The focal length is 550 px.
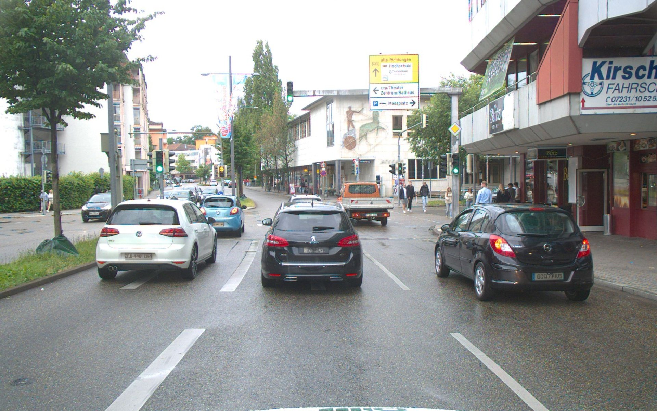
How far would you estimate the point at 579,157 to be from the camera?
64.1ft

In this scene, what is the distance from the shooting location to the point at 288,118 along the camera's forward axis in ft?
258

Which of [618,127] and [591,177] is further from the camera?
[591,177]

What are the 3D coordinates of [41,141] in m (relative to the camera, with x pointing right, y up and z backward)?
(-38.44, 7.57, -72.64)

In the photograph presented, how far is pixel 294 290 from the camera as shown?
9.03 meters

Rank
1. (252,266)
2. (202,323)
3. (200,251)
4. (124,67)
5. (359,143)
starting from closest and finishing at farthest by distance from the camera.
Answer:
1. (202,323)
2. (200,251)
3. (252,266)
4. (124,67)
5. (359,143)

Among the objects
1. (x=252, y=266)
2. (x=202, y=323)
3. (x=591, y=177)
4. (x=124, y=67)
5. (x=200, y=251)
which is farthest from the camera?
(x=591, y=177)

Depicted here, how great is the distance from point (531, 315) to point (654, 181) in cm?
1126

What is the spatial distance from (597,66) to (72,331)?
1228 cm

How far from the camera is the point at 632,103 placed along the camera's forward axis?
1315cm

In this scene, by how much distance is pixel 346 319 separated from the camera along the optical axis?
728cm

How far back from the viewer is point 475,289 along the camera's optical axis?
961 cm

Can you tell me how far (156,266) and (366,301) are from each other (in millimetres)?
4014

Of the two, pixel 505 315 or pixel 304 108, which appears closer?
pixel 505 315

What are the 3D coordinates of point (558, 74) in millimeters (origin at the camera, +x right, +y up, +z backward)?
(5577, 3024, -13691)

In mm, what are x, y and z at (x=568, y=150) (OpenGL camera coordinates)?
(9057, 1899, -21315)

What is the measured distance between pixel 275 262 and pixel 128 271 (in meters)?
3.22

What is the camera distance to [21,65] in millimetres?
11279

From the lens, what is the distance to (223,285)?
9.65 m

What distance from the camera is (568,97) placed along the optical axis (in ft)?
43.7

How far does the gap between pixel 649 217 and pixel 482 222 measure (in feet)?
36.3

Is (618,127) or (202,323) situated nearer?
(202,323)

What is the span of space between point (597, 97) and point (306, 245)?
335 inches
